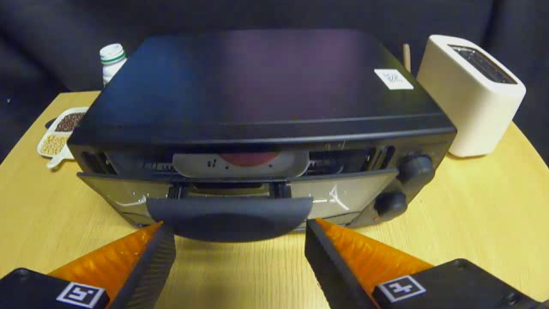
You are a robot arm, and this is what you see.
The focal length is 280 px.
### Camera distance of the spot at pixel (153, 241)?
That's 12.5 cm.

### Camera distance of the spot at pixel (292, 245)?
That's 31.6 cm.

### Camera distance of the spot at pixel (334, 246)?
That's 12.6 cm.

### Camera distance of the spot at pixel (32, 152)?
That's 38.7 cm.

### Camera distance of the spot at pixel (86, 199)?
That's 33.5 cm.

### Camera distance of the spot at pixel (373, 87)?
That's 23.7 cm.

